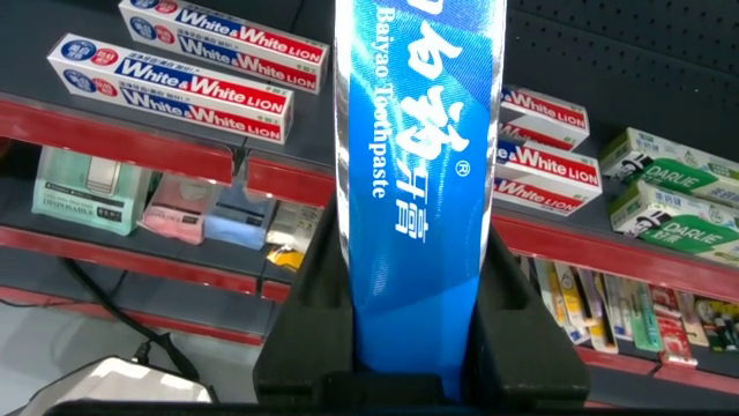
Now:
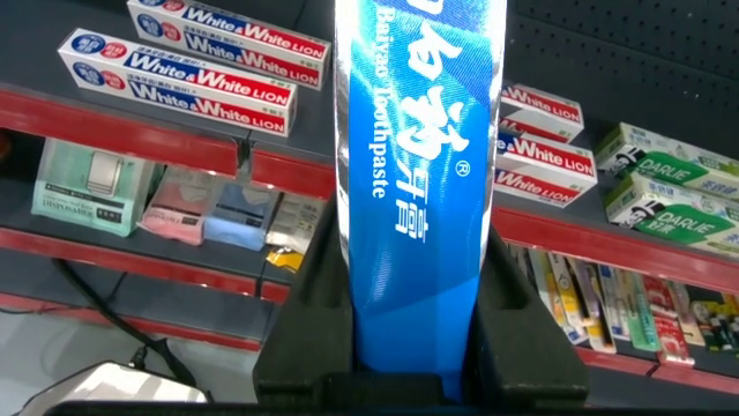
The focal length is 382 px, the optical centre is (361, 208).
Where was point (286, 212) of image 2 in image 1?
[287, 210]
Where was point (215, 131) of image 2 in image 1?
[210, 138]
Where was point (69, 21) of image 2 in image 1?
[61, 25]
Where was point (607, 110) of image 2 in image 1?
[615, 112]
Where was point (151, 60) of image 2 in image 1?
[143, 67]
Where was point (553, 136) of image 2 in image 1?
[557, 143]
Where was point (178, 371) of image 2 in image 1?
[181, 365]
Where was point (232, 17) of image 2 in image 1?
[227, 20]
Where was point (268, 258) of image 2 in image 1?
[268, 257]
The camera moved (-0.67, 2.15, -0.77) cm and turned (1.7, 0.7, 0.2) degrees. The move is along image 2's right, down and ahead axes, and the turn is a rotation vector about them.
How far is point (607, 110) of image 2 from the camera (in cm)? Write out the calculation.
Same point in image 1: (615, 112)
Lens distortion: small
With the camera's turn undone = (615, 112) rotated by (-1.7, -0.7, -0.2) degrees = (606, 124)
Shift in y = 124 - 110 = 14 px
Pixels from centre = 124 - 208 = -84 px
Depth = (focal length * move down - pixels from centre * move ahead) / shift = (382 * 2.15 - (-84) * (-0.77)) / 14 = (821.3 - 64.68) / 14 = 756.62 / 14 = 54.0 cm
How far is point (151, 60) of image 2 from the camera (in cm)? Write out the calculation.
Same point in image 1: (143, 67)
Lens distortion: small
With the camera's turn undone = (143, 67) rotated by (-1.7, -0.7, -0.2) degrees = (139, 80)
Shift in y = 80 - 60 = 20 px
Pixels from centre = 80 - 208 = -128 px
Depth = (focal length * move down - pixels from centre * move ahead) / shift = (382 * 2.15 - (-128) * (-0.77)) / 20 = (821.3 - 98.56) / 20 = 722.74 / 20 = 36.1 cm
